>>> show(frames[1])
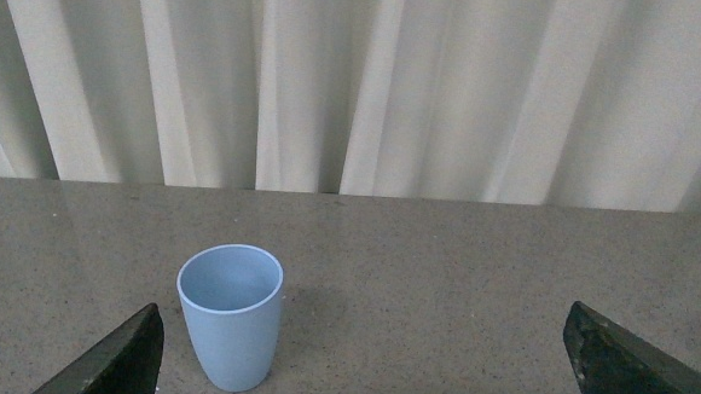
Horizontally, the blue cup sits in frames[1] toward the left.
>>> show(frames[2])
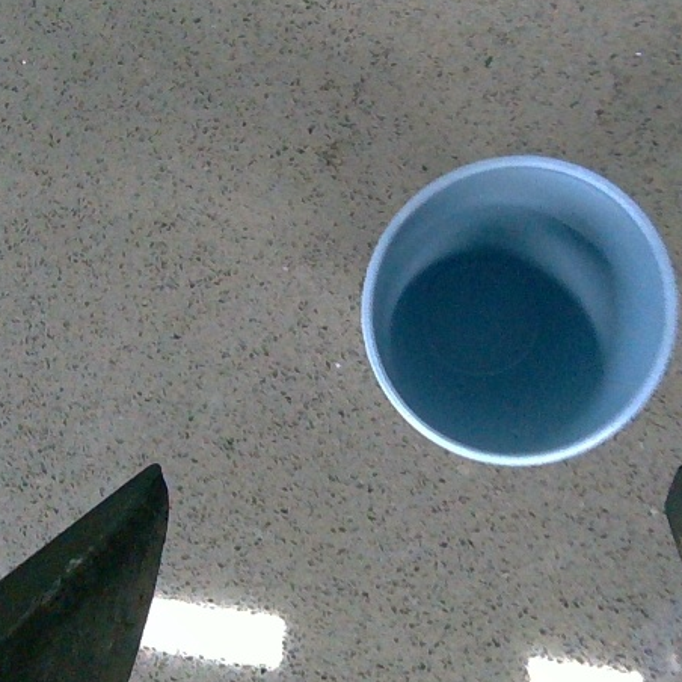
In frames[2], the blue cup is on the right.
